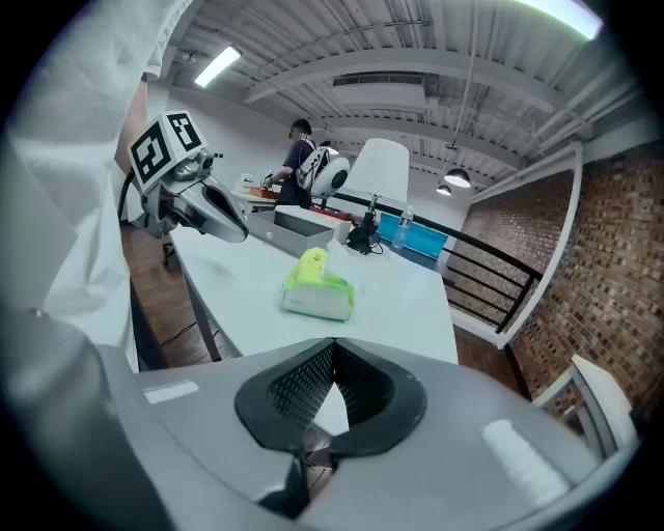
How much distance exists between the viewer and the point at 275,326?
184mm

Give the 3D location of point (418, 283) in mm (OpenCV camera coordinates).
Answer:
(237, 61, 407)

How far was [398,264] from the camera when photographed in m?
0.513

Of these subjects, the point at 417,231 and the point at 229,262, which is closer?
the point at 229,262

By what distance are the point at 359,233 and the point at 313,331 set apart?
1.358 feet

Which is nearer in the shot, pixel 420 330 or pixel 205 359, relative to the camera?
pixel 420 330

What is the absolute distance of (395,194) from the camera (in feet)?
1.338

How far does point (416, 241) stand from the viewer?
2.645ft

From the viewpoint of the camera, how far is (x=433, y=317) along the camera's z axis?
0.272 metres

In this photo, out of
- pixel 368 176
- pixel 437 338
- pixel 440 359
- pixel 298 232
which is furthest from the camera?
pixel 298 232

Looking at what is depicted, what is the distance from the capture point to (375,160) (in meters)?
0.405

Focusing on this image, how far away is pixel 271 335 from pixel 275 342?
1.2 cm

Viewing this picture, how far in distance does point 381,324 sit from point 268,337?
16.5 cm

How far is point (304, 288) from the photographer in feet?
0.635

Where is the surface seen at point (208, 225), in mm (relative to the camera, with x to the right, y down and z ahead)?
(-159, -46, 165)

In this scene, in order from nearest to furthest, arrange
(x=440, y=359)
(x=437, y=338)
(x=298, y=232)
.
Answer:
(x=440, y=359)
(x=437, y=338)
(x=298, y=232)

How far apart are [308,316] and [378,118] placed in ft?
14.645

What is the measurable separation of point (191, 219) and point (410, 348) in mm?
336

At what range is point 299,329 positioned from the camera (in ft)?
0.621

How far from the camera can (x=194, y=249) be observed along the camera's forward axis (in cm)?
28.4

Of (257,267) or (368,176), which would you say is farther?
(368,176)

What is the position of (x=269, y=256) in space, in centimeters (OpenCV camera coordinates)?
(-14.9, -1.2, 34.5)

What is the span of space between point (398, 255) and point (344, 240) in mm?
244
